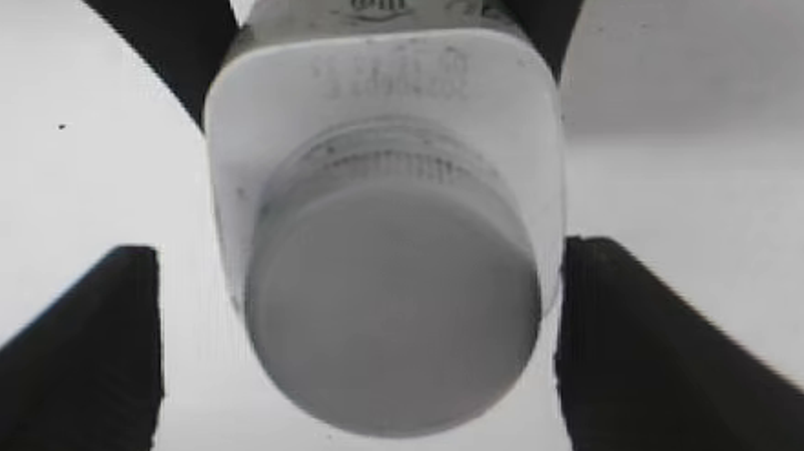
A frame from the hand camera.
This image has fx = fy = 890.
What left-right and up-down translation of the end effector aligns it with the bottle seen at (388, 136), leaving depth alone? I need it in cm. Round it. Answer: Right: 0 cm; up: 2 cm
What's the distance from the claw tips to the white cap seen at (391, 305)? I need it in cm. Round it. Answer: 1 cm
distance camera the bottle seen at (388, 136)
I need it in cm. Round it. Answer: 12 cm
